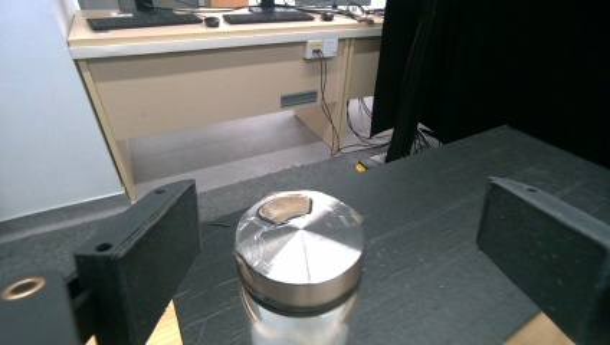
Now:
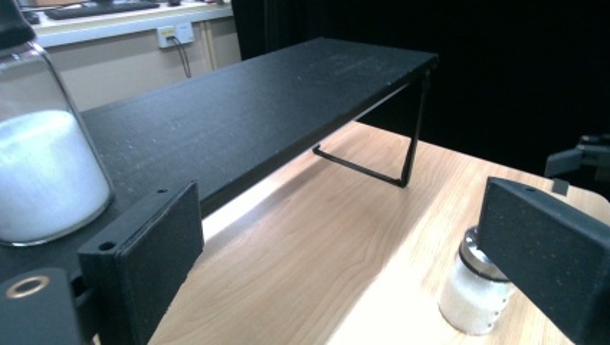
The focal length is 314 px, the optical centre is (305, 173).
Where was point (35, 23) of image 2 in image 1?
[215, 26]
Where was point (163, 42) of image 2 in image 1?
[309, 53]
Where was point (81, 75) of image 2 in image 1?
[238, 73]
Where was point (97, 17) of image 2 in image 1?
[261, 26]
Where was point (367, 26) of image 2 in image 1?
[531, 79]
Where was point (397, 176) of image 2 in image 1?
hidden
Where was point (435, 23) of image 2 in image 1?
out of view
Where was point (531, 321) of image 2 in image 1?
out of view
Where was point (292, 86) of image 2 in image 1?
[450, 201]
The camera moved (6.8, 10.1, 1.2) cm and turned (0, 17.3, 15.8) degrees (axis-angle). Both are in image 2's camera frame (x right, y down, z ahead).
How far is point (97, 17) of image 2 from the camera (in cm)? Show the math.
In image 1: (261, 26)
Lens distortion: small
Corrected for the turn = (261, 26) rotated by (0, -17.3, -15.8) degrees = (113, 42)
Disparity in y = 42 - 17 = 25 px
Pixels from centre = 42 - 173 = -131 px
Depth = (focal length * move down - pixels from centre * move ahead) / disparity = (314 * 10.1 - (-131) * 1.2) / 25 = (3171.4 - (-157.2)) / 25 = 3328.6 / 25 = 133.1 cm
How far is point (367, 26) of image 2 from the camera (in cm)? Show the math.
In image 1: (531, 79)
Lens distortion: small
Corrected for the turn = (531, 79) rotated by (0, -17.3, -15.8) degrees = (383, 53)
Disparity in y = 53 - 26 = 27 px
Pixels from centre = 53 - 173 = -120 px
Depth = (focal length * move down - pixels from centre * move ahead) / disparity = (314 * 10.1 - (-120) * 1.2) / 27 = (3171.4 - (-144)) / 27 = 3315.4 / 27 = 122.8 cm
